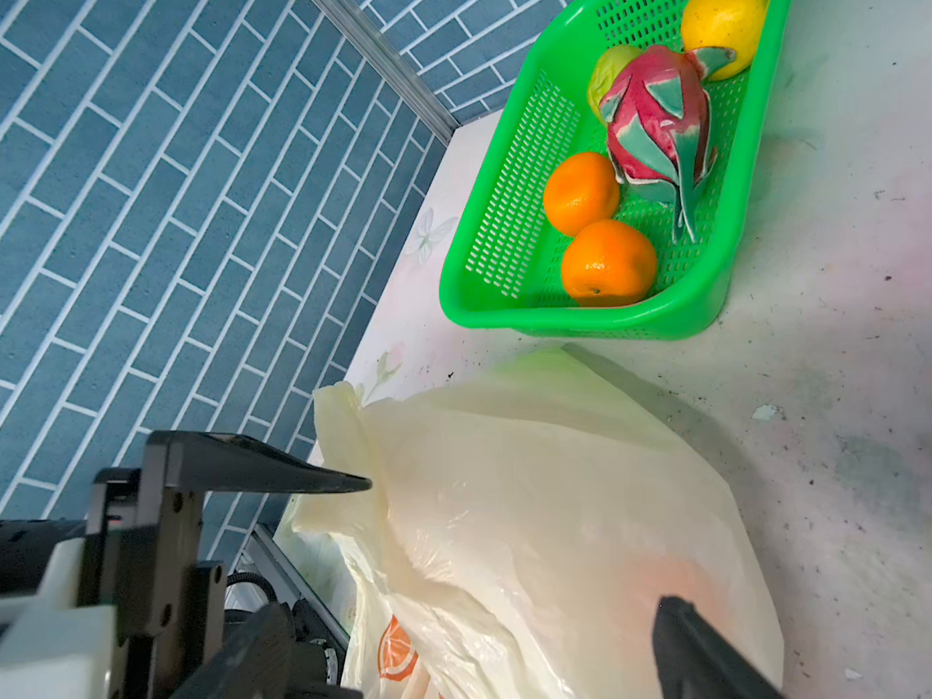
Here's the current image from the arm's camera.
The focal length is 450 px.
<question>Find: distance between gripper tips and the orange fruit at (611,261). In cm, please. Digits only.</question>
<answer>32.1</answer>
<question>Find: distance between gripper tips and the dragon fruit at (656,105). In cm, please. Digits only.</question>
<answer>40.1</answer>
